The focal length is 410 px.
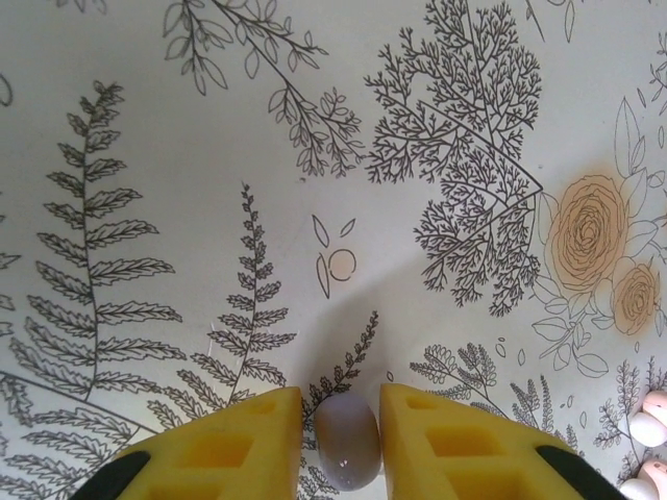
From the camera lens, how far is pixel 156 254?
3.00 inches

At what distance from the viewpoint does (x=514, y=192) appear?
0.12 metres

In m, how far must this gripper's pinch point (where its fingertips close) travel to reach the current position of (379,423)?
0.01

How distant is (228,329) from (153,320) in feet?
0.05

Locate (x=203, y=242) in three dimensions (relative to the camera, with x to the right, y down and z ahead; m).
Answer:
(-0.026, -0.001, 0.080)

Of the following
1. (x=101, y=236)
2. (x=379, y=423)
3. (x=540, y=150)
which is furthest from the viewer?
(x=540, y=150)

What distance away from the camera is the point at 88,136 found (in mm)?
69

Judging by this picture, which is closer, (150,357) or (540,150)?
(150,357)

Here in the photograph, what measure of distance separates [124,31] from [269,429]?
73 millimetres

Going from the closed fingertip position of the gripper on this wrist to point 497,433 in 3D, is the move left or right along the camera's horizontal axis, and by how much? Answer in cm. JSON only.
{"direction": "right", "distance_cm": 2.6}

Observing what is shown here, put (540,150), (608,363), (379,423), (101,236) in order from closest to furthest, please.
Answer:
(101,236), (379,423), (540,150), (608,363)

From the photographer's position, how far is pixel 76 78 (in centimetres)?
6.7

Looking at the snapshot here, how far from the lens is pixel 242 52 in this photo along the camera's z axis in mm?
77

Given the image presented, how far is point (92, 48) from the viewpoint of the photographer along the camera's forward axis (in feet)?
0.22

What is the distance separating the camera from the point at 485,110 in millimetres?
106

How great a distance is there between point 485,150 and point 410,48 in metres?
0.03

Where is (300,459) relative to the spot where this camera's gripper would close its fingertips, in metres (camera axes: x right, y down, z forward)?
(-0.010, 0.015, 0.003)

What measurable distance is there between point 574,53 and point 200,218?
0.377ft

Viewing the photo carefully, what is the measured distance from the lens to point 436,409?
0.08 m

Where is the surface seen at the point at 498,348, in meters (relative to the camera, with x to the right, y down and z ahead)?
(0.049, 0.030, 0.122)

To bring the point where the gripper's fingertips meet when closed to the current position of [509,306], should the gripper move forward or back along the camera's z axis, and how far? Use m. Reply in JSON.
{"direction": "forward", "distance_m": 0.028}

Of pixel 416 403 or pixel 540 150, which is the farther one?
pixel 540 150

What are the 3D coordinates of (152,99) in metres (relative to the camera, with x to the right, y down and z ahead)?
(-0.033, -0.027, 0.072)

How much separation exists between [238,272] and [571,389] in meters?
0.13

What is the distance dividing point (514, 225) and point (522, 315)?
0.03m

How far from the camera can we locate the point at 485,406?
123 mm
